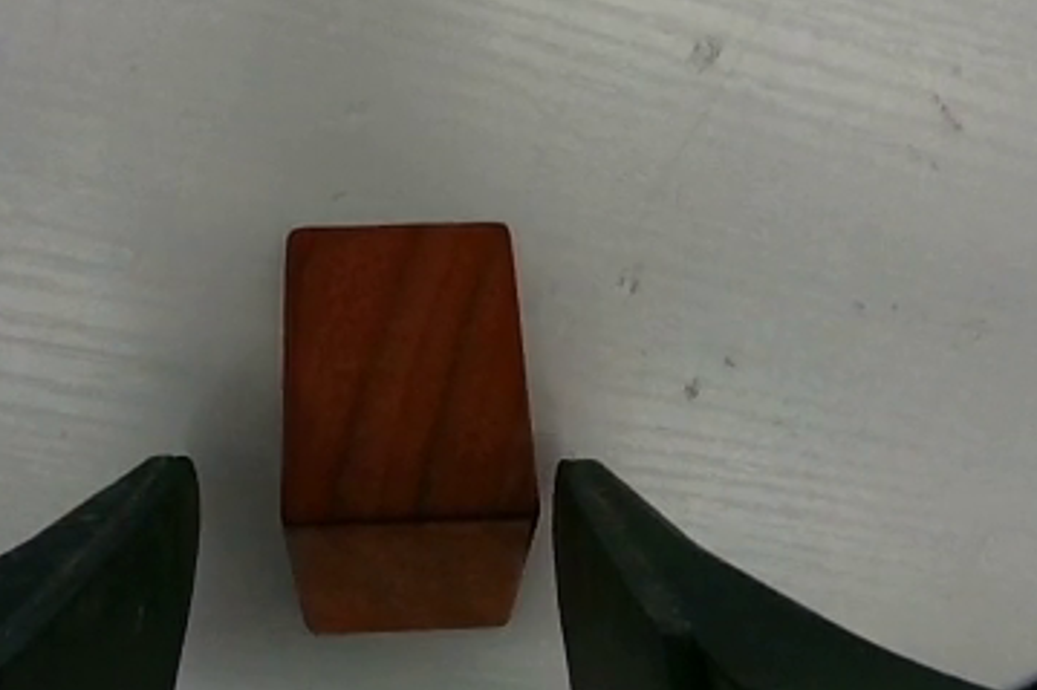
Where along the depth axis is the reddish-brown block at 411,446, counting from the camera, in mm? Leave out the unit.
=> 130
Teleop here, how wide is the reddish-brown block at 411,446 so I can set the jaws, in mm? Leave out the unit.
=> 28
